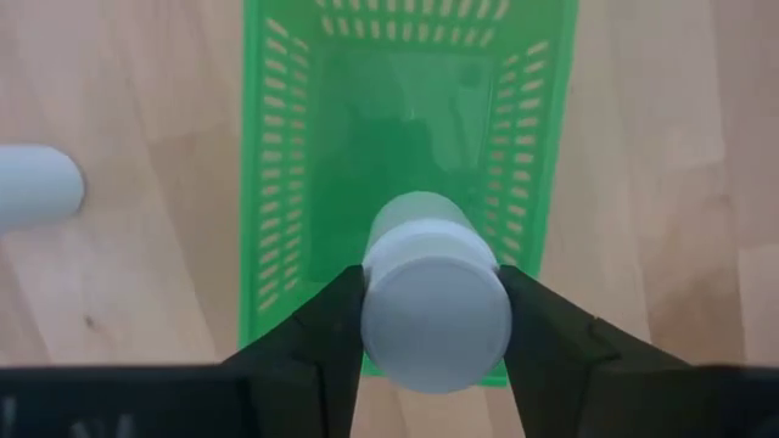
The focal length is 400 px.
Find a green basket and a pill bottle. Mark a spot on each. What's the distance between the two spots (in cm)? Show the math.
Green basket: pixel (278, 183), depth ≈ 16.3 cm
Pill bottle: pixel (435, 298), depth ≈ 8.7 cm
Offset in the image plane ≈ 6.4 cm
Depth offset = 16.3 - 8.7 = 7.6 cm
Distance = √(offset in the image plane² + depth offset²) = √(6.4² + 7.6²) = 9.9 cm
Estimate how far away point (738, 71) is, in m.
0.182
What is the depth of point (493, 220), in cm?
18.4
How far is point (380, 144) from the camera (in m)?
0.193
